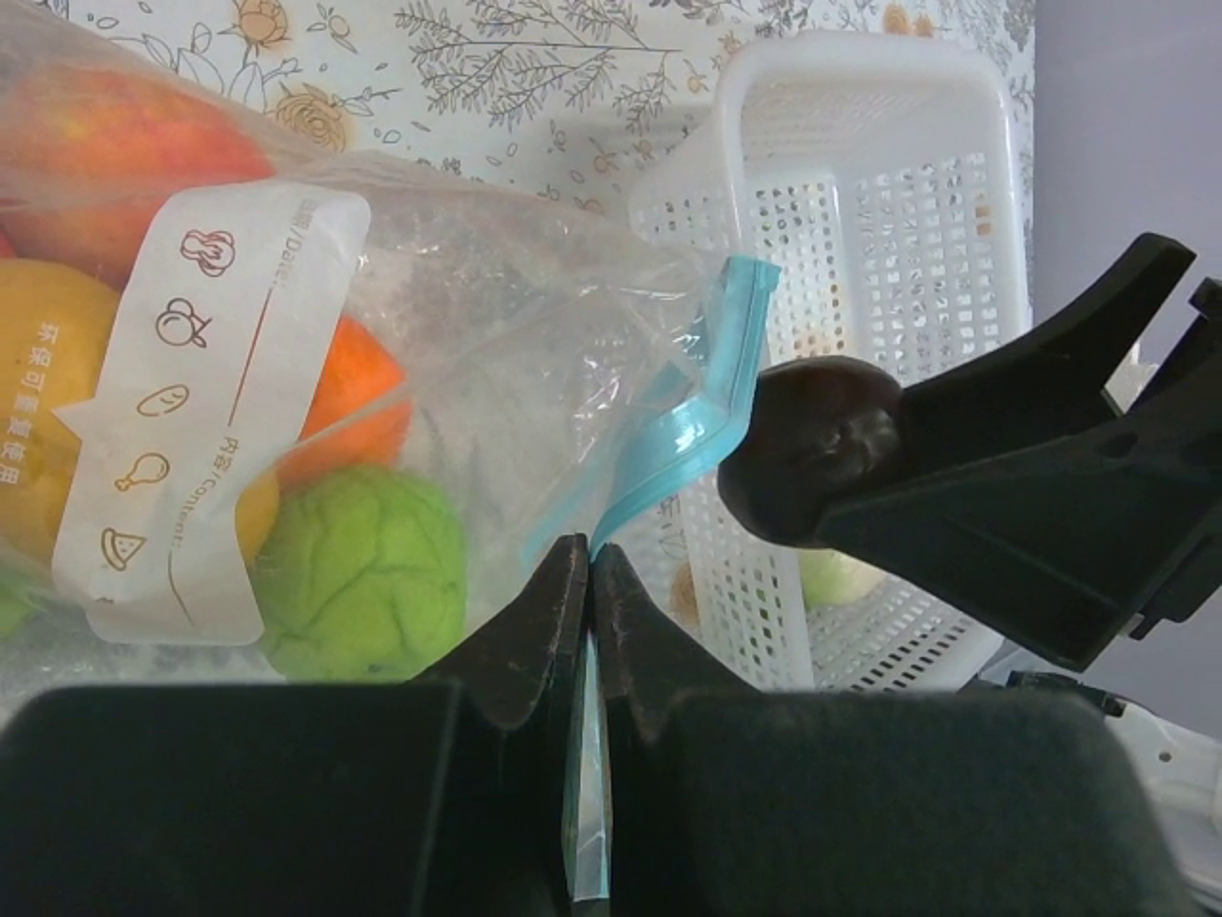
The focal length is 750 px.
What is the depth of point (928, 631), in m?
0.48
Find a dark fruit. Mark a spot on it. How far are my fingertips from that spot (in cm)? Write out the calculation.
Where the fingertips would meet: pixel (589, 556), depth ≈ 14.9 cm
Dark fruit: pixel (821, 444), depth ≈ 22.5 cm
Ahead = object depth - fingertip depth = 22.5 - 14.9 = 7.6 cm
Right of the fingertips ≈ 6.9 cm
Down from the fingertips ≈ -2.4 cm
Distance = sqrt(ahead^2 + right^2 + down^2) = sqrt(7.6^2 + 6.9^2 + (-2.4)^2) = 10.5 cm
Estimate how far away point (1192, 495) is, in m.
0.18
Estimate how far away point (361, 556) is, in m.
0.21
